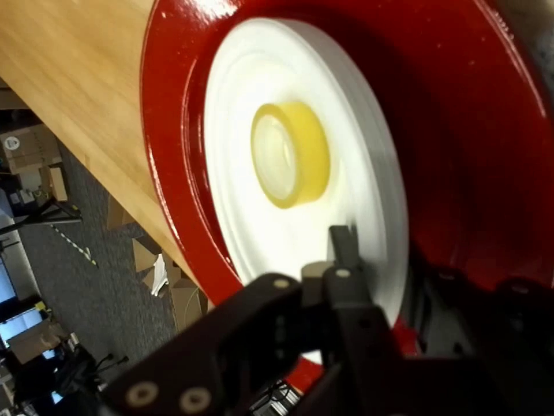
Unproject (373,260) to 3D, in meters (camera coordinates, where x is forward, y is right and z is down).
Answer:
(0.141, 0.032, 0.018)

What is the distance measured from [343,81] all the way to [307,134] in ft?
0.127

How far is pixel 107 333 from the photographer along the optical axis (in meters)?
4.432

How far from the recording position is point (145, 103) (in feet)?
0.953

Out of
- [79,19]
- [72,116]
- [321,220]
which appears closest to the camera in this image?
[321,220]

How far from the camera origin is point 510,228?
0.484ft

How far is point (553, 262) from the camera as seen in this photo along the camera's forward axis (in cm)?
13.8

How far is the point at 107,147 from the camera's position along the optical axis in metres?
0.445

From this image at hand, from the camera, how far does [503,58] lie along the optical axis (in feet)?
0.414

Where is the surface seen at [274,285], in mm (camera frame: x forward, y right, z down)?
(116, 0, 21)

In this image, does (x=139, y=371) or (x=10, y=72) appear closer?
(x=139, y=371)

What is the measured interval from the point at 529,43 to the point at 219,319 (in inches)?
4.94

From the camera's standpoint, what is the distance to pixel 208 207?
12.03 inches

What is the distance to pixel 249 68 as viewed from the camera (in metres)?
0.191

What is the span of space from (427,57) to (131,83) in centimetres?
27.2

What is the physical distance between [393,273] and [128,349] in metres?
4.427

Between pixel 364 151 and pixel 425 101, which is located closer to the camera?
pixel 364 151
